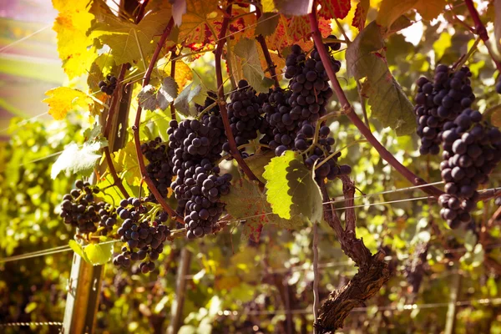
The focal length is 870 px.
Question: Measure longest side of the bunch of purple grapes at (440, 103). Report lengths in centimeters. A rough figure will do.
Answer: 10

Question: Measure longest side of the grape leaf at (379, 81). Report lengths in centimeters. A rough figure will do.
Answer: 13

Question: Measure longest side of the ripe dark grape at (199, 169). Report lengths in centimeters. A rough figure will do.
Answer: 17

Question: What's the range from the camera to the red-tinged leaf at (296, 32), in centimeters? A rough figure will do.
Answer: 112

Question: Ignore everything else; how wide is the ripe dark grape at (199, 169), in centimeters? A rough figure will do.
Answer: 7

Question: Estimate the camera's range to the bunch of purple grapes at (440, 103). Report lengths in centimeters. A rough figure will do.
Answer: 89

